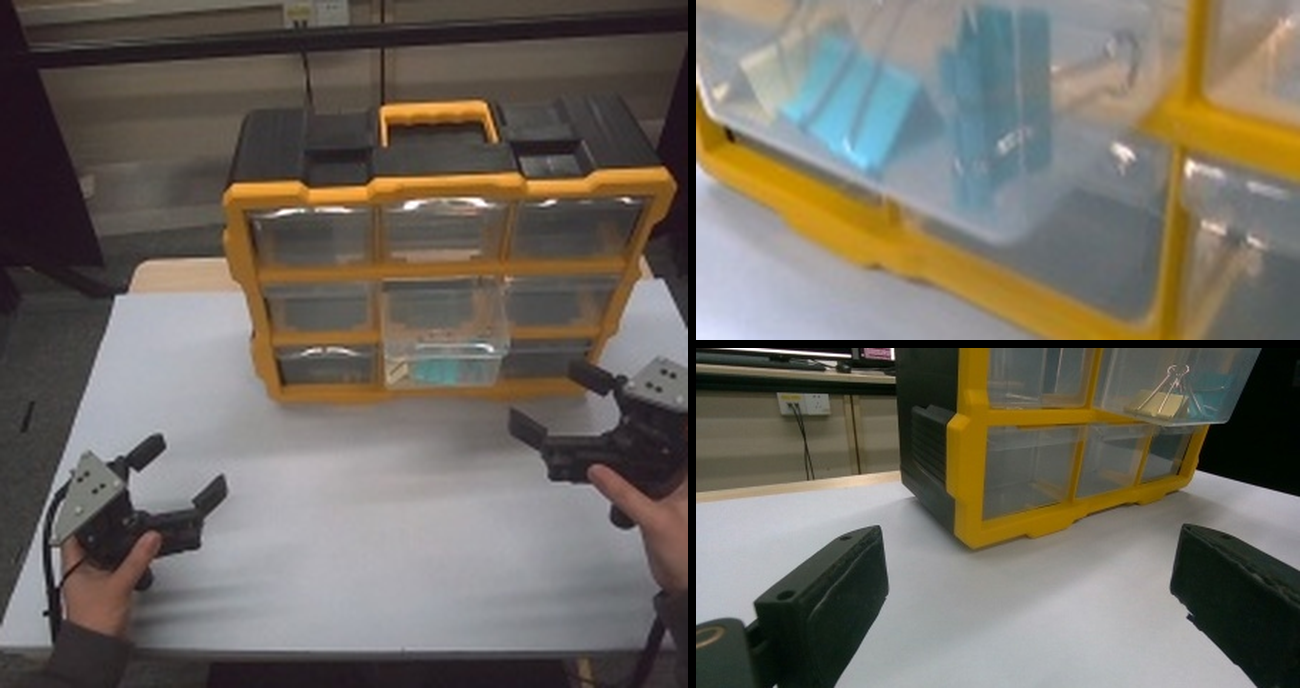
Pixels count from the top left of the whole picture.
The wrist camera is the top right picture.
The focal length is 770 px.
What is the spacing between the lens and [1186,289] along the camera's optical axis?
25.6cm

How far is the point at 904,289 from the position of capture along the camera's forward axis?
333 millimetres

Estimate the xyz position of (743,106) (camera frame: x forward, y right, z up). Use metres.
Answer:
(0.208, -0.072, 0.018)

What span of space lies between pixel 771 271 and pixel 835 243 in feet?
0.104

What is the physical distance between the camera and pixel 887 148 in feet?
0.599

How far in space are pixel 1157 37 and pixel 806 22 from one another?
0.296 feet

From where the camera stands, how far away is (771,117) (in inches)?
8.01

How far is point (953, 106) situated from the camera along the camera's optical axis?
164mm

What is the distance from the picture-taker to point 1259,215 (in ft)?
0.724

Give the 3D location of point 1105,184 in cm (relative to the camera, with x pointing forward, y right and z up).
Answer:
(25.2, 3.3, -0.4)

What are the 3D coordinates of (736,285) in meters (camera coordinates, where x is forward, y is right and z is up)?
(0.336, -0.118, -0.052)

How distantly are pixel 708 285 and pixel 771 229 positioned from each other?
44mm

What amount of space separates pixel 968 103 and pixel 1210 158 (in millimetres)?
88

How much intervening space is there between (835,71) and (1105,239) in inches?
4.81

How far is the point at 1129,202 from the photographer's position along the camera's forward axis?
0.823 ft

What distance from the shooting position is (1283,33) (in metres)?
0.198

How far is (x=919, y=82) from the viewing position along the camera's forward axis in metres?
0.167

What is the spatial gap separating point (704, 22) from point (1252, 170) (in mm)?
153
